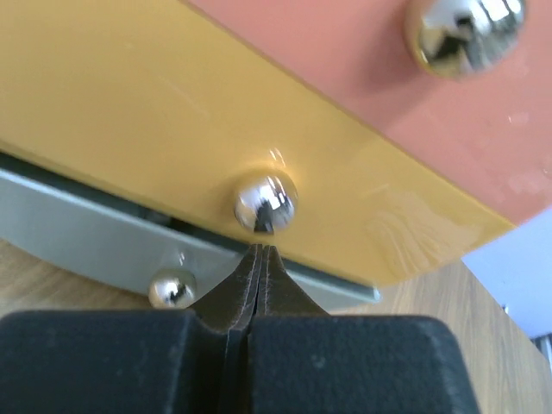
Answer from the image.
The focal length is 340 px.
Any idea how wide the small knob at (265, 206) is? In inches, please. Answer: 0.8 inches
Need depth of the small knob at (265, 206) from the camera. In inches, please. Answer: 4.4 inches
